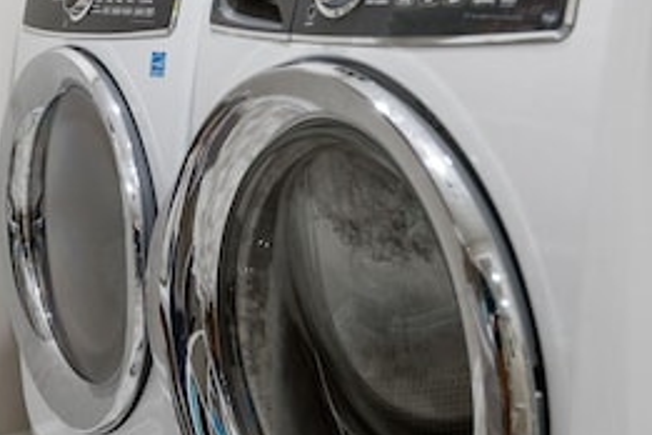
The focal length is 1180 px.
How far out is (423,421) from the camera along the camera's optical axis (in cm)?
123

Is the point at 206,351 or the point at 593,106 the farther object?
the point at 206,351

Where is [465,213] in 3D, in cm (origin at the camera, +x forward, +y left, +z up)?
(99, -11, 0)

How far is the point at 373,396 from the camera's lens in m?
1.30

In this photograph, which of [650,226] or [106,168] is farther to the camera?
[106,168]

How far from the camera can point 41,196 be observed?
6.22 feet

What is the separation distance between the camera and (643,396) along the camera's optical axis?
966mm

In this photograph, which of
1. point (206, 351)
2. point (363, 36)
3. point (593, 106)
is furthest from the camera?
point (206, 351)

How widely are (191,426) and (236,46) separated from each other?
445 mm

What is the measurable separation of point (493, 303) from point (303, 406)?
0.44 meters

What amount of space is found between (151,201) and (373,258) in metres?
0.42

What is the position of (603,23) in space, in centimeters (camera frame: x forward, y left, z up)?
(92, -21, 15)

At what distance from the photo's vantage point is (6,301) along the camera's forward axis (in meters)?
2.18

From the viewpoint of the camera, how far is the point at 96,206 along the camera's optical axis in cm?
178

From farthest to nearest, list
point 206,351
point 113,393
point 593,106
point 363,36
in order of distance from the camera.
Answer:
point 113,393, point 206,351, point 363,36, point 593,106

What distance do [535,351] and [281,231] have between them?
0.44 metres

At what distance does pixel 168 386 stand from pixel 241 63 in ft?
1.37

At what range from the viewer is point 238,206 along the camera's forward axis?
1318mm

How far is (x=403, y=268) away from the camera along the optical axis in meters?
1.21

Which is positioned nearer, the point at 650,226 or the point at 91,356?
the point at 650,226

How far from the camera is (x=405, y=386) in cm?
124

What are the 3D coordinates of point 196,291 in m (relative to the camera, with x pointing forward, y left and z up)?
(1.35, 0.15, -0.08)

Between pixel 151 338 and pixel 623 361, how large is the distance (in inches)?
26.6
